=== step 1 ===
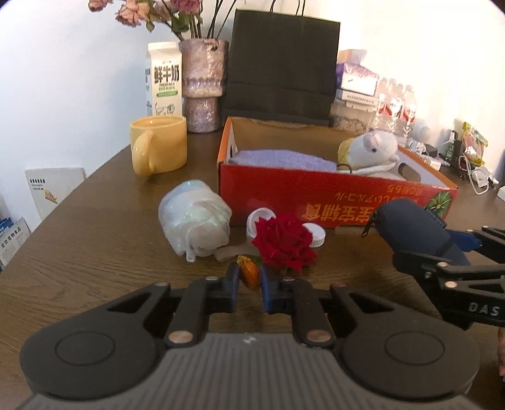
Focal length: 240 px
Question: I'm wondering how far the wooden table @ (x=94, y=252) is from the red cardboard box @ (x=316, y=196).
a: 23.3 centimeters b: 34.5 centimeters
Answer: a

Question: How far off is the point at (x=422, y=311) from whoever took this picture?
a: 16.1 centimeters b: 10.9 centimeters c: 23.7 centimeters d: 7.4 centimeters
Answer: a

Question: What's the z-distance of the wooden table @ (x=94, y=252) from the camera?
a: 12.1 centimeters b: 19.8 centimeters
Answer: b

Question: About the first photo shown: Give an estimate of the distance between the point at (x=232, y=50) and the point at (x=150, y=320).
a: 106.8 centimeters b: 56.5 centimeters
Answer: b

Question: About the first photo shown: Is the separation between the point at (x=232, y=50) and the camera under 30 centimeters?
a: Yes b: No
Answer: b

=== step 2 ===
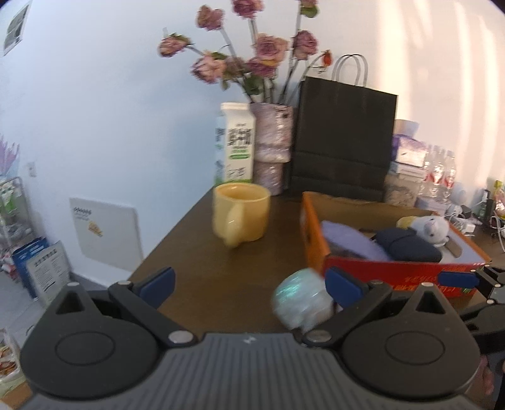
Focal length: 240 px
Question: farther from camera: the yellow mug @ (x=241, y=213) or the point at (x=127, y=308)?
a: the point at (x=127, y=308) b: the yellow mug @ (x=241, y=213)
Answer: b

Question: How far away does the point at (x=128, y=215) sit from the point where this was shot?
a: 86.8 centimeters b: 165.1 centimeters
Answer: a

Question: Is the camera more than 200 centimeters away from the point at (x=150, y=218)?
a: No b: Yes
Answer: a

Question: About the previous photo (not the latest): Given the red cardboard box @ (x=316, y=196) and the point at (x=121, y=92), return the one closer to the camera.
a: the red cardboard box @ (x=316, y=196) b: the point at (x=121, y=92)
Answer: a

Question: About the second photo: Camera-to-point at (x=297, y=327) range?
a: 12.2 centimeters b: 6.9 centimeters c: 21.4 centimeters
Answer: c

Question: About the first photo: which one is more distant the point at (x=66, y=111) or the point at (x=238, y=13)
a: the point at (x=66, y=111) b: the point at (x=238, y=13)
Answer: a

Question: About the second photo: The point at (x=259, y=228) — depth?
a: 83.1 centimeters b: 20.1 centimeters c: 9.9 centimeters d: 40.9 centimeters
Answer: d

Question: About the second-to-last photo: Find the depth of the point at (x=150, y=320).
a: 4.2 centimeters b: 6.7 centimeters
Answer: b

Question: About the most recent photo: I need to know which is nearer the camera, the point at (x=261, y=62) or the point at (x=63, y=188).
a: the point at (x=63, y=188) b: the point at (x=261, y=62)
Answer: b

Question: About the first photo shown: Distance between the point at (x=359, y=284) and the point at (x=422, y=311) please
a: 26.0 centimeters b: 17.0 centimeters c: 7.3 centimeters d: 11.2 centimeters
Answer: c

